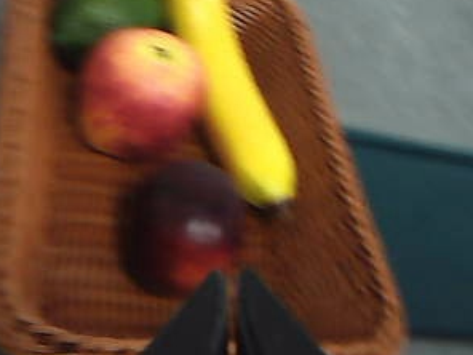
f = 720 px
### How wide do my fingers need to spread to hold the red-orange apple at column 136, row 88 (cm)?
6.7

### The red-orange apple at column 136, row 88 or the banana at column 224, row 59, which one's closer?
red-orange apple

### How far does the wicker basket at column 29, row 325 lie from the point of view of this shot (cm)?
27.1

